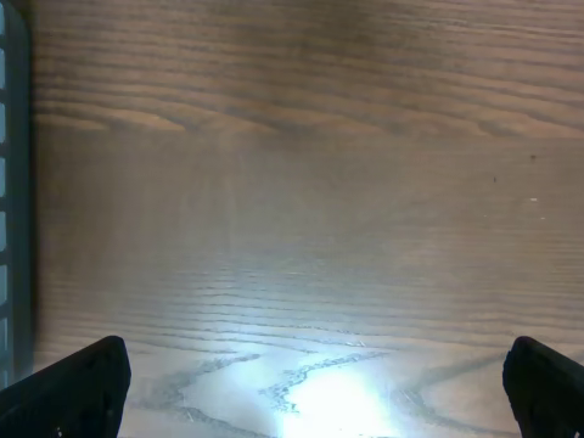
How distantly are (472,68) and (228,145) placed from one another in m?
0.212

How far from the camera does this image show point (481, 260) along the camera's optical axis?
0.322 metres

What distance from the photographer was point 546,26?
31.7cm

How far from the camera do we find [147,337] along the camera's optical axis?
0.328 meters

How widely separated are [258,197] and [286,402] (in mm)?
171

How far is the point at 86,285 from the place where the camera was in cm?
32.7

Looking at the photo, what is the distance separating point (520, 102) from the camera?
31.9cm

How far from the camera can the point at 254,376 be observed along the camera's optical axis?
1.073 feet

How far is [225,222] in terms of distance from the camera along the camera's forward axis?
0.324 metres

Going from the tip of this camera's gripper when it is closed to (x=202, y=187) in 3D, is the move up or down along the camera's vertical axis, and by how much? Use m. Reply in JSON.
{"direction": "up", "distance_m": 0.059}

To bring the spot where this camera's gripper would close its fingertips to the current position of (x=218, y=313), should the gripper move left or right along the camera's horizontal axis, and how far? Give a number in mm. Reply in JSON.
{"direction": "left", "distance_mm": 65}

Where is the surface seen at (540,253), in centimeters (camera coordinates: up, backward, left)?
(-3.0, -32.1, -21.1)

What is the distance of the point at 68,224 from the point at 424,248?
0.949ft

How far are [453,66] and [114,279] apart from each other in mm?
327

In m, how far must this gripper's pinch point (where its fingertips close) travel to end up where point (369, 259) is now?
0.236

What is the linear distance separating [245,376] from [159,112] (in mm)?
225

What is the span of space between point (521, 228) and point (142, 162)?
31.7 centimetres

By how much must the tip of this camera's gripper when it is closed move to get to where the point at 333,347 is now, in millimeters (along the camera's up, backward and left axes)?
(-72, -230, -30)

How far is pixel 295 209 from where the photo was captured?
0.323m

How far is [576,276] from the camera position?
32.1 centimetres

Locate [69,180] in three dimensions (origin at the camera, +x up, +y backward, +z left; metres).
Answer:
(0.031, -0.326, 0.177)

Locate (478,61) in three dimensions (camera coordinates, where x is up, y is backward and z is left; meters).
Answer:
(0.131, -0.318, -0.155)
